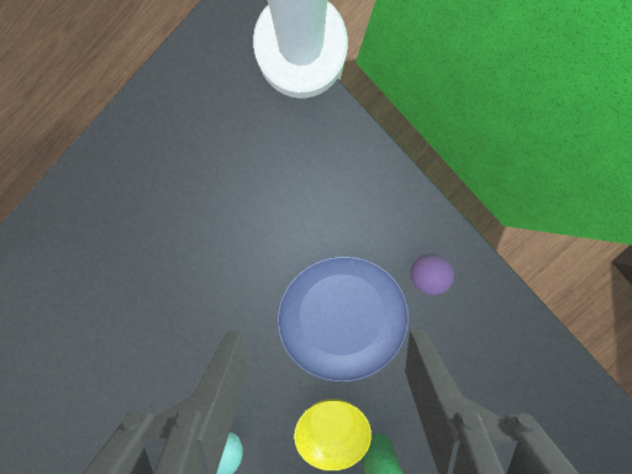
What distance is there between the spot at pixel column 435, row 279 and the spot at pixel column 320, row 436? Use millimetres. 234 millimeters
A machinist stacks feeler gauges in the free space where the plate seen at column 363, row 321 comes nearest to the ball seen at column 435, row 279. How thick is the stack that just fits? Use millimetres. 14 millimeters
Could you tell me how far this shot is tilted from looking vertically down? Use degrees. 7 degrees
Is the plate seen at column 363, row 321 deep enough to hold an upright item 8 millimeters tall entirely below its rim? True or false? True
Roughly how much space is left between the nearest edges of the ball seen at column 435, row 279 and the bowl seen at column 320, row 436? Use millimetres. 146 millimeters
